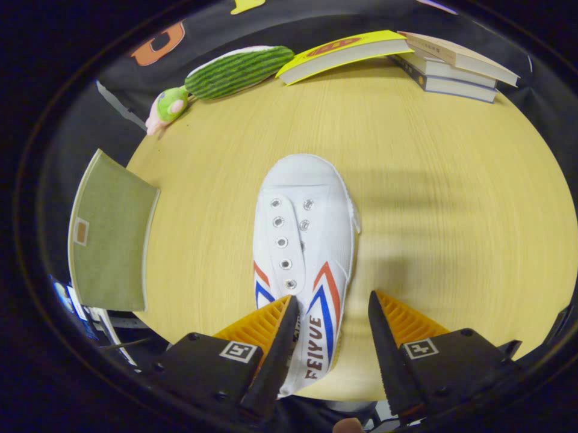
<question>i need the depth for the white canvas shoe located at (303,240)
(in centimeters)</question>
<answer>14.7 cm</answer>
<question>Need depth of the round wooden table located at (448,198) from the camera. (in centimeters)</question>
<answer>14.0 cm</answer>
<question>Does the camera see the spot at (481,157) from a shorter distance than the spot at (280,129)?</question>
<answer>yes</answer>
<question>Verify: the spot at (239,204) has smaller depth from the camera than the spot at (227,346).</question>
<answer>no</answer>
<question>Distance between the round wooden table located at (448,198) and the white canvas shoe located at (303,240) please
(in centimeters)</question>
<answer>14.7 cm</answer>
